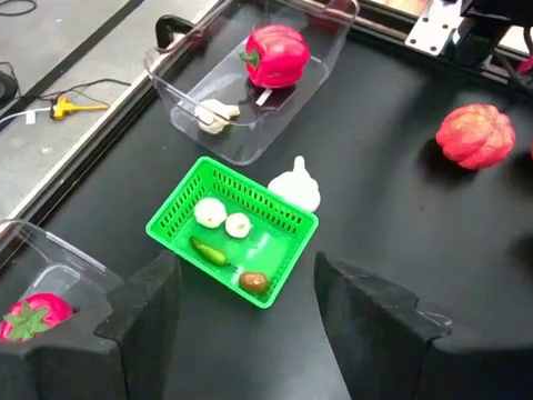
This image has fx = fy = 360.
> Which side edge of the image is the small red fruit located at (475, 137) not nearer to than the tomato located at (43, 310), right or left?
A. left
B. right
A
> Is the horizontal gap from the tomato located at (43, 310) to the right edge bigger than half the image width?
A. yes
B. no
A
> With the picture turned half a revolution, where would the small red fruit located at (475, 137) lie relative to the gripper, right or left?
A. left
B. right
A
